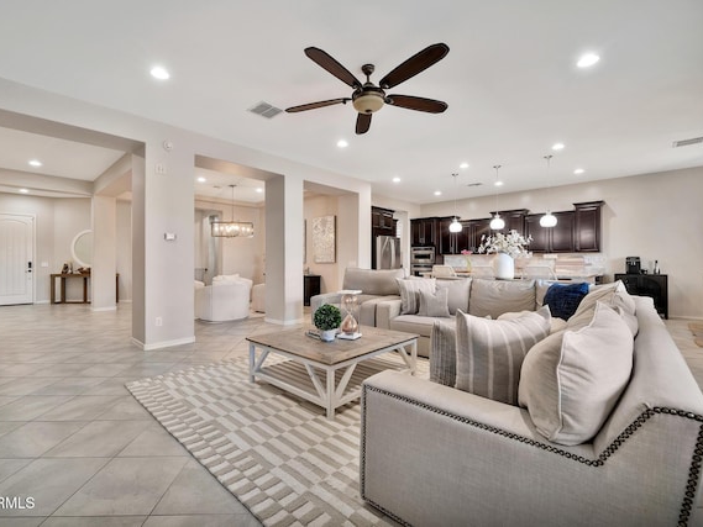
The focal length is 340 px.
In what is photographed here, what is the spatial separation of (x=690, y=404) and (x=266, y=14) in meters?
2.92

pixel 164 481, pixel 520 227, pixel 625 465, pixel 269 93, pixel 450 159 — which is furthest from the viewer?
pixel 520 227

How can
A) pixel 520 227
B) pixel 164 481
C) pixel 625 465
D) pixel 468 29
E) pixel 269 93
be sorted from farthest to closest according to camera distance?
pixel 520 227, pixel 269 93, pixel 468 29, pixel 164 481, pixel 625 465

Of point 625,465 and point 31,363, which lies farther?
point 31,363

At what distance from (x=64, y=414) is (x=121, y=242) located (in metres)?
7.39

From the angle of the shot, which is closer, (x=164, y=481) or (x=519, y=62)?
(x=164, y=481)

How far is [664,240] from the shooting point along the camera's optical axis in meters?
6.74

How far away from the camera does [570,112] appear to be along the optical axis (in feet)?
13.0

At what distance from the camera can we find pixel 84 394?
2703mm

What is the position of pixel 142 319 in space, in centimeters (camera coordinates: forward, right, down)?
(404, -255, 68)

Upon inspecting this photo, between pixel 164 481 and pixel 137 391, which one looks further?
pixel 137 391

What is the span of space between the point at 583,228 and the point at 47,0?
885 cm

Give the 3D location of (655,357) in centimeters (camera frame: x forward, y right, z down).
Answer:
(113, 98, 30)

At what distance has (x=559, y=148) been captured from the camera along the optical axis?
5.27 meters

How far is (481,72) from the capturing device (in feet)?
10.1

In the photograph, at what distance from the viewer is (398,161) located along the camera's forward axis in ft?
19.2

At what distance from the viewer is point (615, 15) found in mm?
2377

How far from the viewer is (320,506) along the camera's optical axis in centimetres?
153

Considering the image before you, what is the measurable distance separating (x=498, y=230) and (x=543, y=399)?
824cm

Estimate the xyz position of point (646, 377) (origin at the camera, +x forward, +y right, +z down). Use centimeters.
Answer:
(100, 85, 33)

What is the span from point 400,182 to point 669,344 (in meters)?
6.48

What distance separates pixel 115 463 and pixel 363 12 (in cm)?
319

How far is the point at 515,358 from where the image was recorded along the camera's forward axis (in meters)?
1.34
